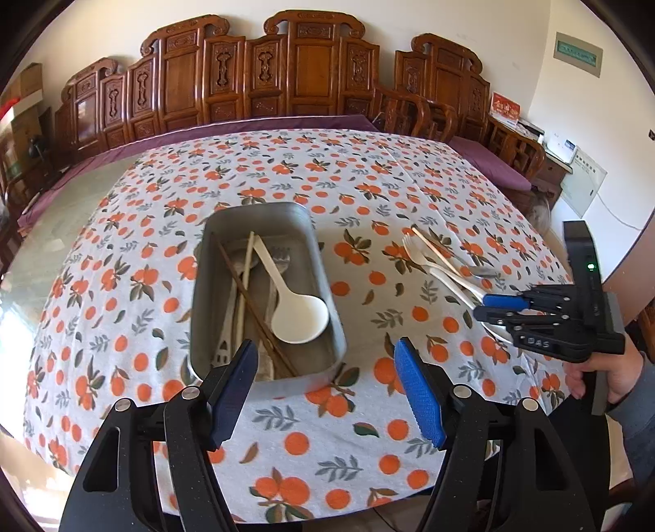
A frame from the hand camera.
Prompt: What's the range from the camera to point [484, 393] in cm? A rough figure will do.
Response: Roughly 21 centimeters from the viewpoint.

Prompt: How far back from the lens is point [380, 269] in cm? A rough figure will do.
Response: 31 centimeters.

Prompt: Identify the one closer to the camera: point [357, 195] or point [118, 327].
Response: Point [118, 327], by the look of it.

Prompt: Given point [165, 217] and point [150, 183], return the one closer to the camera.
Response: Point [165, 217] is in front.

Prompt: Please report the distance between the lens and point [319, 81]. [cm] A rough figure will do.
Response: About 101 centimeters from the camera.

